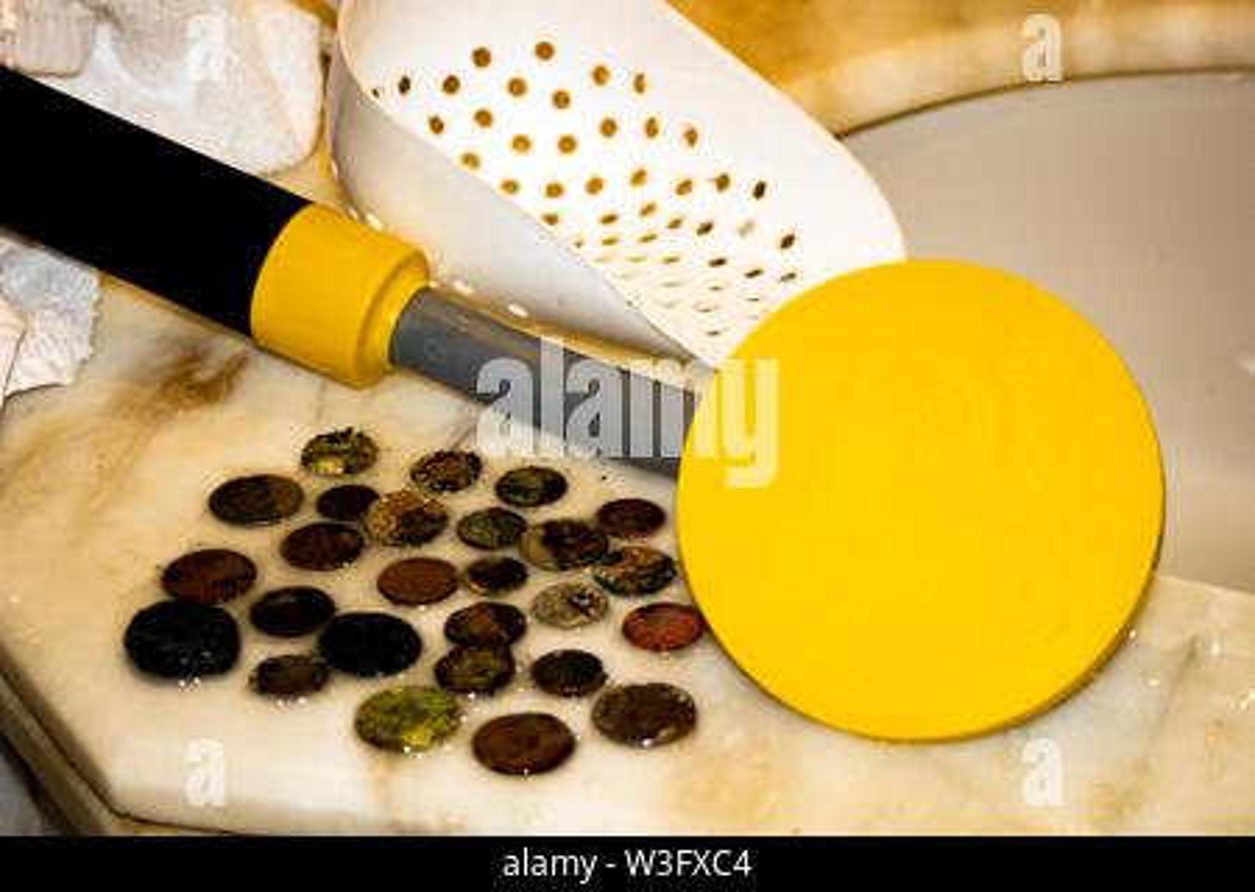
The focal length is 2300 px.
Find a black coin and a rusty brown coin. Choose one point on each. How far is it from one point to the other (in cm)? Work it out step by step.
Black coin: pixel (182, 639), depth ≈ 48.4 cm
Rusty brown coin: pixel (210, 575), depth ≈ 50.7 cm
Gap in the image plane ≈ 1.2 cm
Depth gap = 50.7 - 48.4 = 2.3 cm
Distance = √(gap in the image plane² + depth gap²) = √(1.2² + 2.3²) = 2.6 cm
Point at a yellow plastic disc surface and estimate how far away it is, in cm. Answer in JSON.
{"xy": [924, 500], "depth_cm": 47.2}
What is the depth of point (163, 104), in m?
0.674
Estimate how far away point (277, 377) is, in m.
0.589
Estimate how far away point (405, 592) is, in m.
0.503
